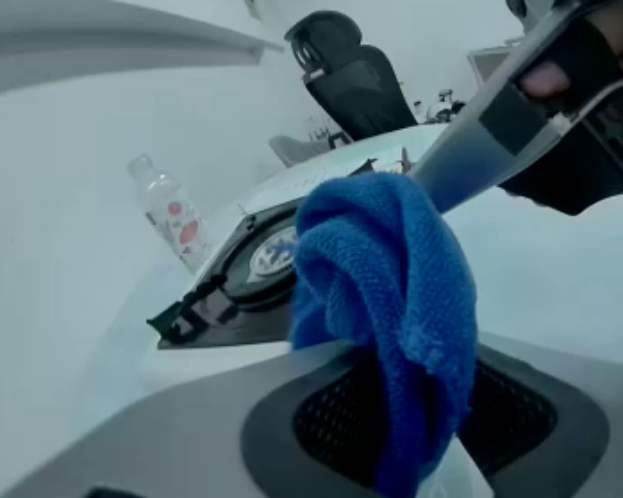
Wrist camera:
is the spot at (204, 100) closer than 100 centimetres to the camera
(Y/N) N
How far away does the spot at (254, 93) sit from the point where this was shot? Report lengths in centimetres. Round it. It's 178 centimetres away.
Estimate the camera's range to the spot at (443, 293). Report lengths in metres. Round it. Maybe 0.07 metres.
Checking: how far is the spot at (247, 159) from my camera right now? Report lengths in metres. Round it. The camera is 1.50 metres from the spot at (247, 159).
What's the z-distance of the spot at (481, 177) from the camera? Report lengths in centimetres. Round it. Around 8 centimetres.
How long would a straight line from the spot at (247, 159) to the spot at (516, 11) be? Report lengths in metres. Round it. I get 1.54 metres.
